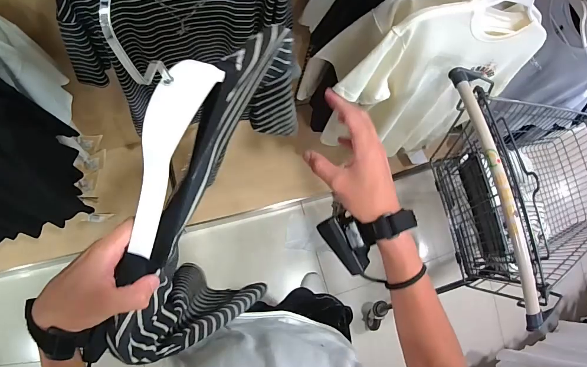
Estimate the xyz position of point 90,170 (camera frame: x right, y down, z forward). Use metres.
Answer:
(-0.653, -0.045, 1.045)

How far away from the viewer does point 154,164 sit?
272mm

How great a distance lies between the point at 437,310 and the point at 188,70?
0.344 m

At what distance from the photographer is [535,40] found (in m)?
0.661

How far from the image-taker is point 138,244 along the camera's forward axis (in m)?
0.283

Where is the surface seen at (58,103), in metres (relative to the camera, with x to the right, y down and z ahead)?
(-0.532, -0.188, 0.688)

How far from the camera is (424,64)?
686 mm

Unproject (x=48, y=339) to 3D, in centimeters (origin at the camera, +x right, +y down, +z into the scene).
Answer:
(-20.6, 13.3, 23.6)

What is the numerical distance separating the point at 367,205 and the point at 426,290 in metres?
0.116

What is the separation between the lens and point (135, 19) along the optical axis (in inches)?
25.74

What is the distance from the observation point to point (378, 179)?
36.9 cm

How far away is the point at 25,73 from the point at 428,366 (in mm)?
840

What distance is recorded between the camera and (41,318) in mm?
238

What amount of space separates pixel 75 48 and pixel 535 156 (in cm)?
149.2

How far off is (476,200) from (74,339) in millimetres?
956

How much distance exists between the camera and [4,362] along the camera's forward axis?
3.370 feet

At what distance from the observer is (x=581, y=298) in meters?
1.528

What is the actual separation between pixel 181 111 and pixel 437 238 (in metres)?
1.480
